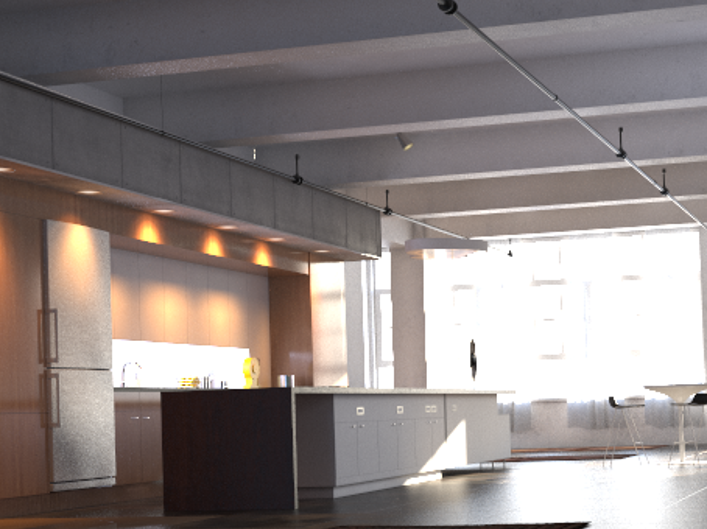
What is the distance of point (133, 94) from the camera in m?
14.3

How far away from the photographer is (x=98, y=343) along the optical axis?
1252cm

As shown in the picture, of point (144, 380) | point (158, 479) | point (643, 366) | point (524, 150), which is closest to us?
point (158, 479)

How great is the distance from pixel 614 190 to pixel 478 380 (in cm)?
696

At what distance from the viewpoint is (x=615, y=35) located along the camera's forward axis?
39.6ft

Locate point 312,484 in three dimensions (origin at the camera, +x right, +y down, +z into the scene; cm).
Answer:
(-36, 191, 1202)

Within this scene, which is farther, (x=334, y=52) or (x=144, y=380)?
(x=144, y=380)

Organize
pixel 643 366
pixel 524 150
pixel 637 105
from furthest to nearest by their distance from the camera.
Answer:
pixel 643 366 → pixel 524 150 → pixel 637 105

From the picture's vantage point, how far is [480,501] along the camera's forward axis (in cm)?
1075

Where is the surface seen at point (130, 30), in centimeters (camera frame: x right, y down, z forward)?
(-168, -178, 1110)

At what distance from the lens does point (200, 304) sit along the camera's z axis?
15.6m

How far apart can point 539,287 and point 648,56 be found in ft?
40.2

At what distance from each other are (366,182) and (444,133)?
113 cm

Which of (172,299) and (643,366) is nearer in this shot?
(172,299)

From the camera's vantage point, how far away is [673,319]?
23511 mm

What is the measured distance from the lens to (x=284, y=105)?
543 inches

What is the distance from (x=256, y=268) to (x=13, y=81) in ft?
18.9

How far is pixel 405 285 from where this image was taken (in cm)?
2228

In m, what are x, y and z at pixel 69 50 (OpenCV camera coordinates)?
(-2.17, -1.64, 11.29)

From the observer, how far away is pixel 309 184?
1570 cm

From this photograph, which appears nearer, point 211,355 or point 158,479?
point 158,479

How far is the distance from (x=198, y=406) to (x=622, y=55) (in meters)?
4.96

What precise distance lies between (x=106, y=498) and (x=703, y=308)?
13447 millimetres
